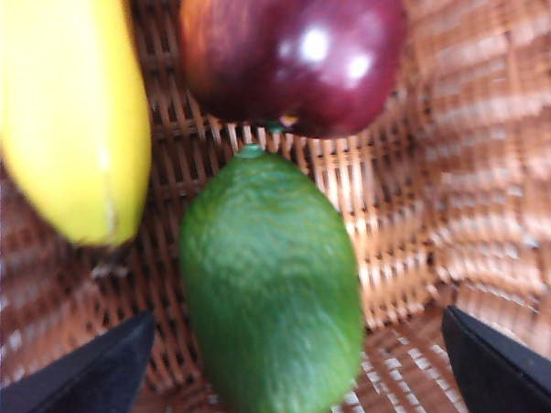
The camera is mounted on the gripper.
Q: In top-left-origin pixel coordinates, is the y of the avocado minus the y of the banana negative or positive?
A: positive
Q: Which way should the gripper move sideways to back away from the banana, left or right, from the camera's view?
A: right
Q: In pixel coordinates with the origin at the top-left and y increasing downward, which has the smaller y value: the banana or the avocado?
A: the banana
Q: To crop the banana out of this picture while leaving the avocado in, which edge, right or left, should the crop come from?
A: left
